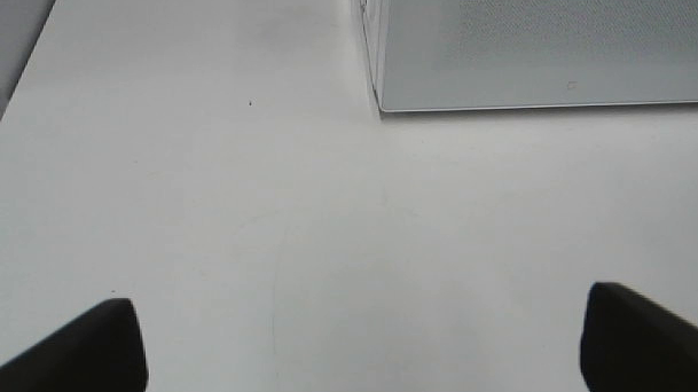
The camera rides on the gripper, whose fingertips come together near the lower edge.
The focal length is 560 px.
| lateral move to align with the microwave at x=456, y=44 (centimeters; positive means left) | -8.7 |
| jaw tips to the microwave forward along the tool axis (centimeters) | 42.5 |
| vertical TCP jog to the microwave in wrist frame (centimeters; count up as positive) | 4.6 |
